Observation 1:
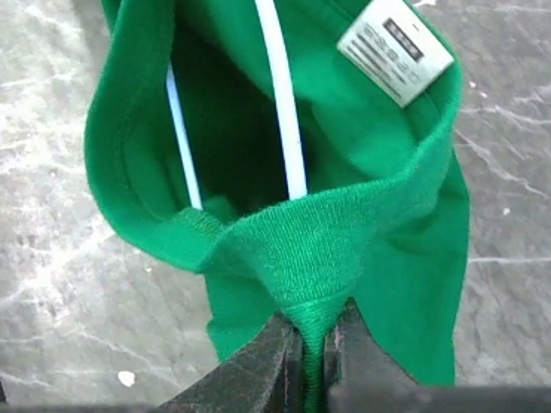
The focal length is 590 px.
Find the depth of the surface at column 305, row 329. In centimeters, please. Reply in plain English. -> About 11.6 cm.
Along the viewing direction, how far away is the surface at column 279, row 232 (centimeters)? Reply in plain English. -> It's 12.1 cm away.
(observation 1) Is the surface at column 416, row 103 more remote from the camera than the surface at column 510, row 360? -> No.
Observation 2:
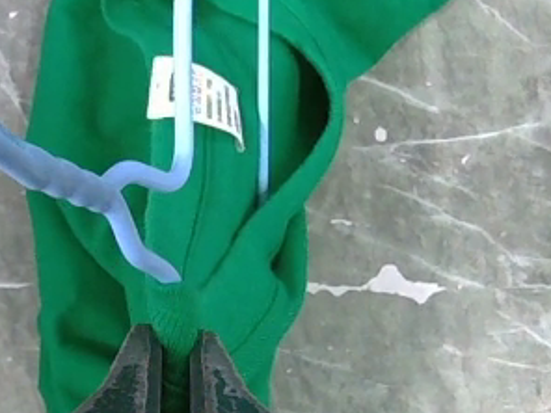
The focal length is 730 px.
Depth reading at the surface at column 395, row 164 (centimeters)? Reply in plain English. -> Somewhere near 40.8 cm.
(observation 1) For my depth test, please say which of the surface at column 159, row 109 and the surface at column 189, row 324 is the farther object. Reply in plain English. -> The surface at column 189, row 324 is more distant.
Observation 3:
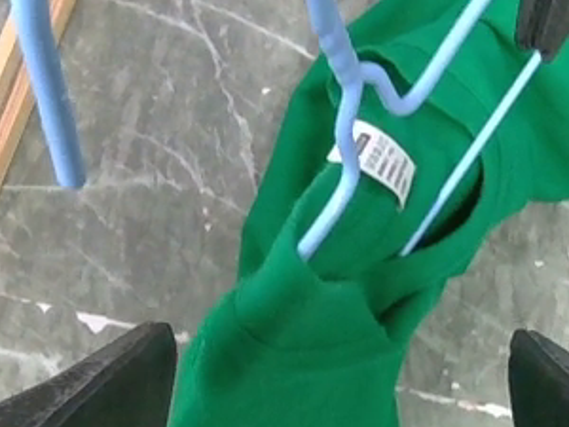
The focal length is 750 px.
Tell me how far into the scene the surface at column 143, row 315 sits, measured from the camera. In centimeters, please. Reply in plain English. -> About 45.9 cm.
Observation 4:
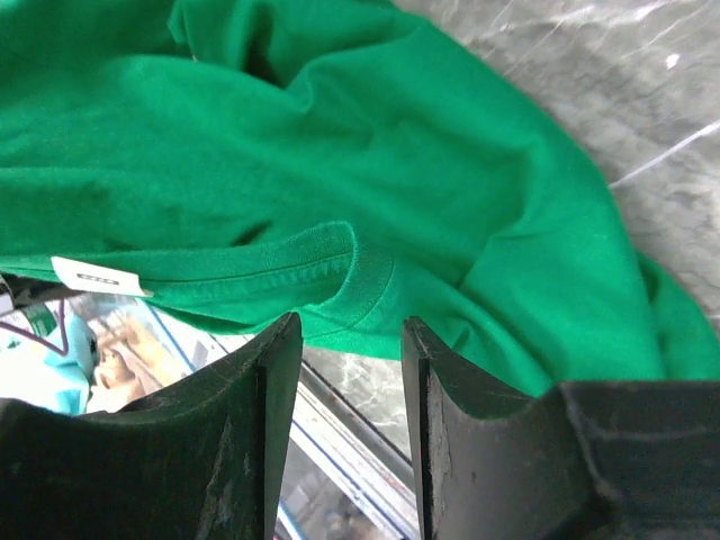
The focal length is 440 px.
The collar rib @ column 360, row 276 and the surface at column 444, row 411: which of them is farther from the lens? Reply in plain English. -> The collar rib @ column 360, row 276 lies farther out.
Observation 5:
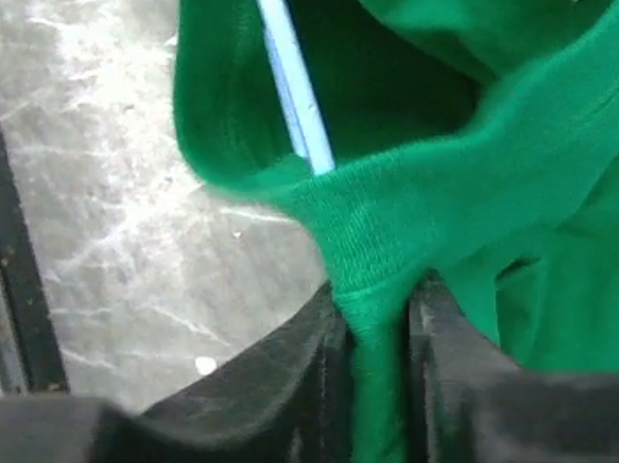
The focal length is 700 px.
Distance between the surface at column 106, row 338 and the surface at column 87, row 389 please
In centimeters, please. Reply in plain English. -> roughly 2.8 cm
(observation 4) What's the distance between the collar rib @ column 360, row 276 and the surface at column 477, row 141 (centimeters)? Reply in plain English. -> I get 8.4 cm.
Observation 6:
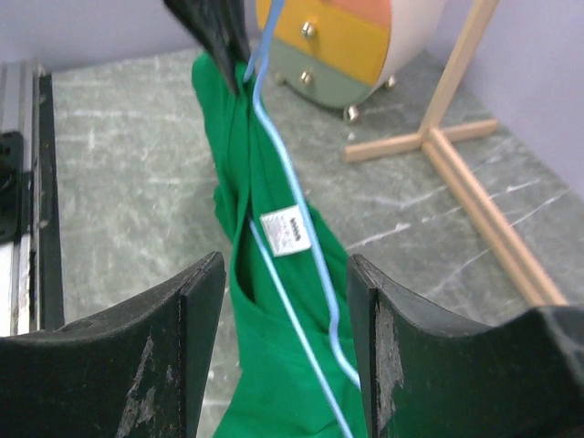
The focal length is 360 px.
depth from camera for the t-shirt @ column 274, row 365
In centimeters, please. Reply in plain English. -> Roughly 27.6 cm.
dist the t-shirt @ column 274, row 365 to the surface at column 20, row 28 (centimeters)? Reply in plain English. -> It's about 70.7 cm.
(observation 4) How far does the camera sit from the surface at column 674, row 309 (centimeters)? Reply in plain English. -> Roughly 20.0 cm from the viewpoint.
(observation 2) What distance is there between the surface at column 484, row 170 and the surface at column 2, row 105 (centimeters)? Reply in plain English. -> 27.4 cm or so.
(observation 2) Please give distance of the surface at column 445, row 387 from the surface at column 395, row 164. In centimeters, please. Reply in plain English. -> Estimated: 12.2 cm.
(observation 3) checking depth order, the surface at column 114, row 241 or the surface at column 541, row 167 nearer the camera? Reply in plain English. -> Looks like the surface at column 541, row 167.
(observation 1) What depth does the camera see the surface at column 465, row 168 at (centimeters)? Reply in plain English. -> The depth is 39.4 cm.
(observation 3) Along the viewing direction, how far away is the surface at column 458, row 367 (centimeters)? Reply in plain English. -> Somewhere near 39.8 cm.
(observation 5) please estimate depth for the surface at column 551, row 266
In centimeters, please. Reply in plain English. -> The depth is 29.7 cm.
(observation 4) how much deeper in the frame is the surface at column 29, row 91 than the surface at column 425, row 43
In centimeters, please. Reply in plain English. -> Depth difference is 4.7 cm.
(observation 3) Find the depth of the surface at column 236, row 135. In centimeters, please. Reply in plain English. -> About 47.4 cm.
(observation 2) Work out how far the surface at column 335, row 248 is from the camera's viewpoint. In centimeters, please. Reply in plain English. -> Approximately 40.1 cm.
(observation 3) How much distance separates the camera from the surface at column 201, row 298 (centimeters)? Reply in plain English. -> That's 45.1 cm.
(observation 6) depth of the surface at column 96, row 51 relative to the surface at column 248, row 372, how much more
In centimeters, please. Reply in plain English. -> About 38.0 cm.
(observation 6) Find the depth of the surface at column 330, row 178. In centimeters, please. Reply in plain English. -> 52.7 cm.
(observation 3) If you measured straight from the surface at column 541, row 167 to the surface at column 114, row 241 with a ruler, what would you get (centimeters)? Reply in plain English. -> Approximately 26.3 cm.
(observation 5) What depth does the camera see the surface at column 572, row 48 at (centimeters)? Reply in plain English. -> About 12.7 cm.
